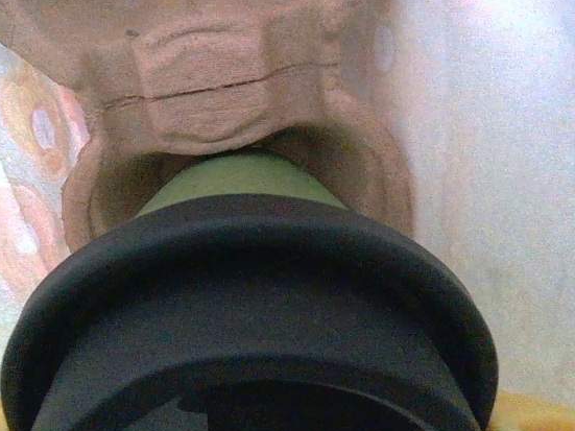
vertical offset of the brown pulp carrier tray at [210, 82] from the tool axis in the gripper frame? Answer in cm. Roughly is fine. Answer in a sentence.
To bring the jaws onto the brown pulp carrier tray at [210, 82] vertically in the wrist view, the gripper should travel 6 cm up.
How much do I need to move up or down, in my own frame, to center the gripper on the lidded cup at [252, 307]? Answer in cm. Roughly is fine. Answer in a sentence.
The up/down move of the end effector in its own frame that lines it up with the lidded cup at [252, 307] is 4 cm up.
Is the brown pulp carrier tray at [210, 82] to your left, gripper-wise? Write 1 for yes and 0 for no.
1
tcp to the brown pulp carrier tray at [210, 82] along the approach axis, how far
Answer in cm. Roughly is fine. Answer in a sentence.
The along-axis distance from the fingertips to the brown pulp carrier tray at [210, 82] works out to 6 cm.
